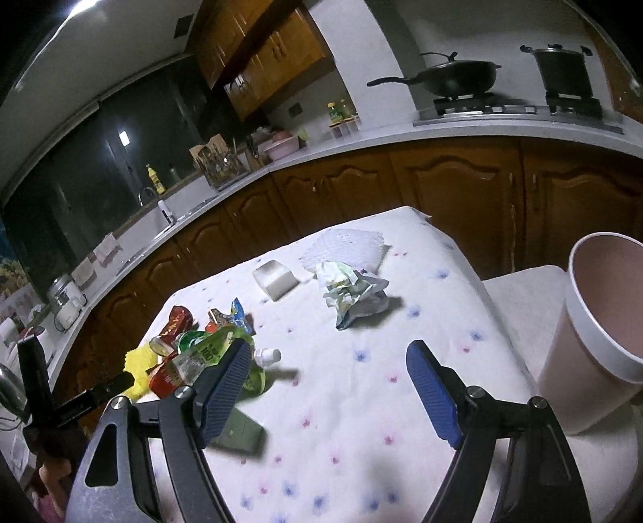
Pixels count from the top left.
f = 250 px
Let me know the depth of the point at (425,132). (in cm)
60.2 cm

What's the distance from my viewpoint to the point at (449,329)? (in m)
0.218 m

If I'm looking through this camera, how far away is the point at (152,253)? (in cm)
115.5 cm

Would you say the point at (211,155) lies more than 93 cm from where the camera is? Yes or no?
yes

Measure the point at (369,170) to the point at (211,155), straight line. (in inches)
49.4 in

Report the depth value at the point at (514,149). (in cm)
43.4 cm

